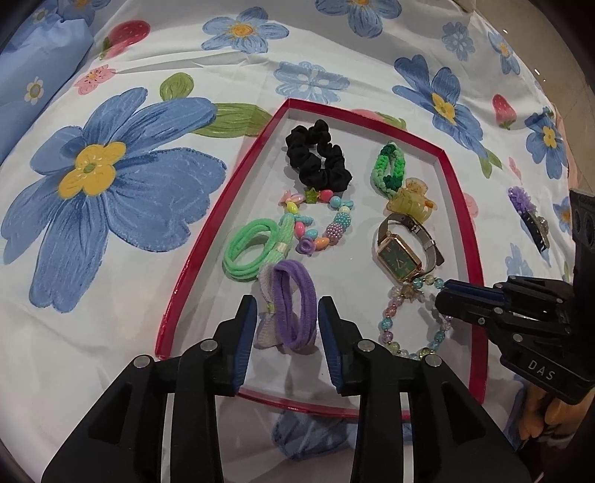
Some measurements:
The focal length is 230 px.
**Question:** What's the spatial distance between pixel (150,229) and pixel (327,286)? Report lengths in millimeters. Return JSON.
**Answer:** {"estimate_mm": 130}

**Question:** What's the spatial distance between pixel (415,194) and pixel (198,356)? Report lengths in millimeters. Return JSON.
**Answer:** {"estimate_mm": 201}

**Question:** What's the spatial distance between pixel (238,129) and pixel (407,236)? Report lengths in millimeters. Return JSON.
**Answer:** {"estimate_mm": 193}

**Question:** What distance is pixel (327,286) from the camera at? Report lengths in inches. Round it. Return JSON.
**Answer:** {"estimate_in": 6}

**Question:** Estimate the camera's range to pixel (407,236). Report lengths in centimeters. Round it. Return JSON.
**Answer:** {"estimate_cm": 18}

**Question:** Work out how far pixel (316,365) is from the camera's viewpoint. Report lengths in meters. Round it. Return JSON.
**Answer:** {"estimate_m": 0.12}

